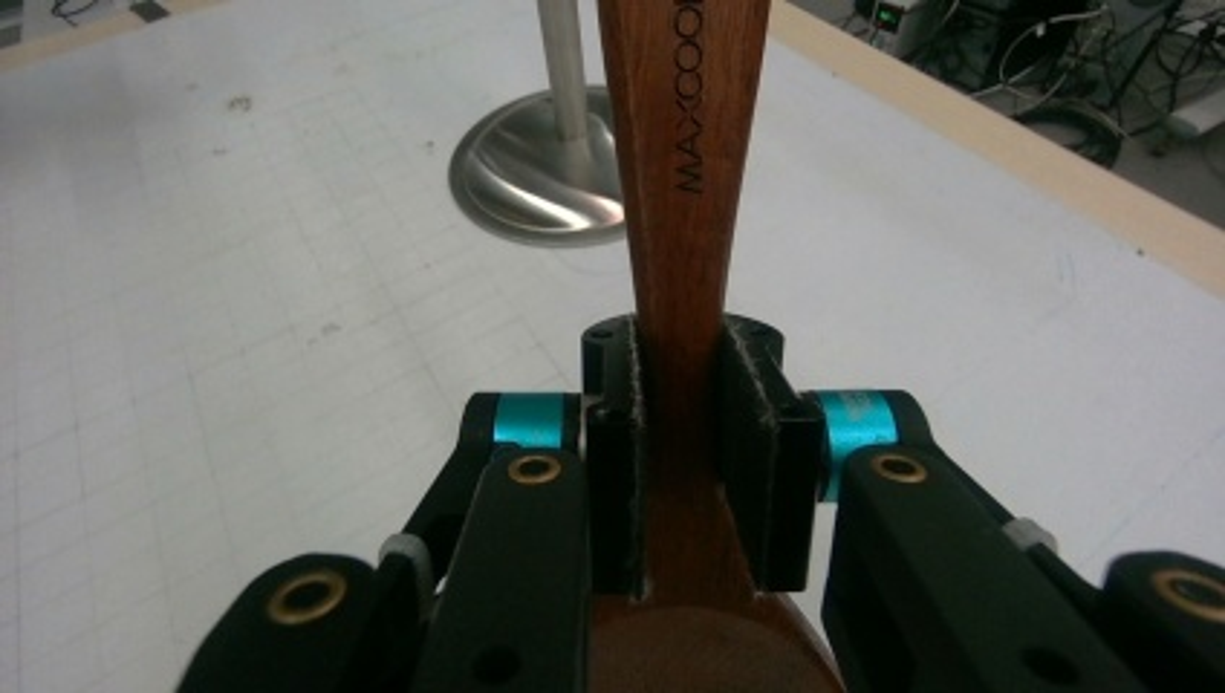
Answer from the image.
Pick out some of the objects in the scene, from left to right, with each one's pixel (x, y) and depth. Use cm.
silver metal stand: [538, 168], 34.9 cm
black cable: [1096, 140], 133.5 cm
black cable: [1110, 41], 130.2 cm

